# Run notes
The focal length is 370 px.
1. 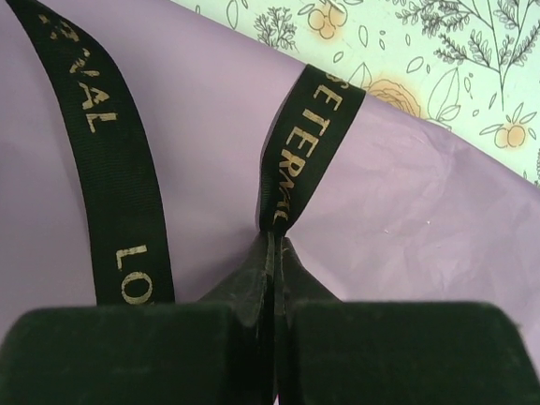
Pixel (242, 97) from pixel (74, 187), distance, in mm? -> 72 mm
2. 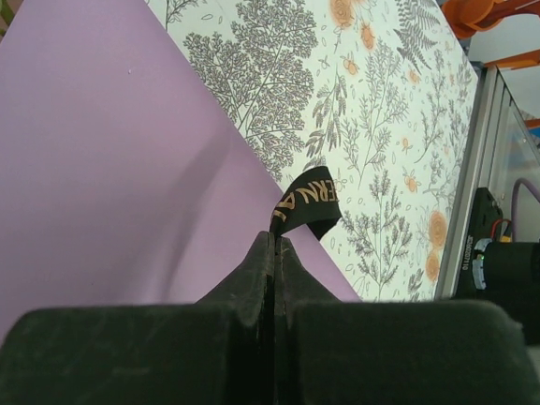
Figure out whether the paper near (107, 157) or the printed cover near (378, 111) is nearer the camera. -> the paper
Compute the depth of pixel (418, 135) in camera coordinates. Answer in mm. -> 382 mm
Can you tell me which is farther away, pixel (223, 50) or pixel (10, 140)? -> pixel (223, 50)
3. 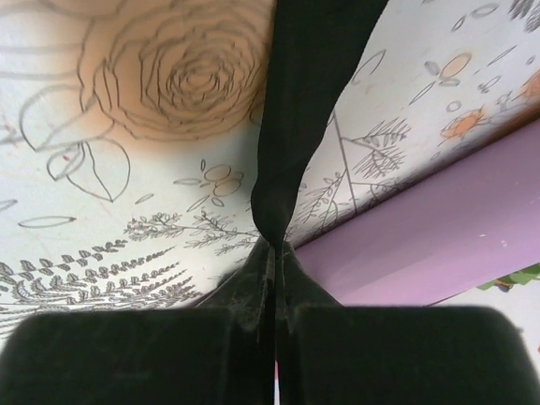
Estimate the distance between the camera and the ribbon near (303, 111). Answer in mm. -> 92 mm
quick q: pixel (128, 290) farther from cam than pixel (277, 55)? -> yes
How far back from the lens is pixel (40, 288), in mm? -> 127 mm
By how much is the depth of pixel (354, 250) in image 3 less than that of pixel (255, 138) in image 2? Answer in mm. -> 64 mm
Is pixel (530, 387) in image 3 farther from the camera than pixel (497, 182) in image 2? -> no
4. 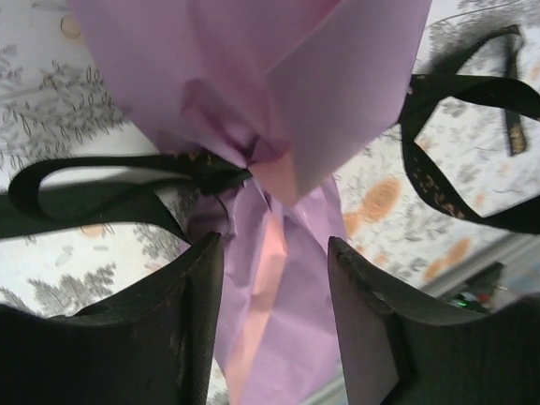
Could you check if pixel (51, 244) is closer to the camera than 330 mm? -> yes
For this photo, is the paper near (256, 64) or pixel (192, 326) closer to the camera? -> pixel (192, 326)
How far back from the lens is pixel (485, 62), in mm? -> 286 mm
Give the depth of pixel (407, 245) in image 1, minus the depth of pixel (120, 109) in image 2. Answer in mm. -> 24 mm
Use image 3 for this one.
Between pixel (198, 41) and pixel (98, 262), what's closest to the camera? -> pixel (198, 41)
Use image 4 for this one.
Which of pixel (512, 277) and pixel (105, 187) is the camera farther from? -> pixel (512, 277)
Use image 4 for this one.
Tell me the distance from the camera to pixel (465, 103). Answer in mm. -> 296 mm
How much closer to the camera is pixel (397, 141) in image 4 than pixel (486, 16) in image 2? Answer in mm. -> 217 mm
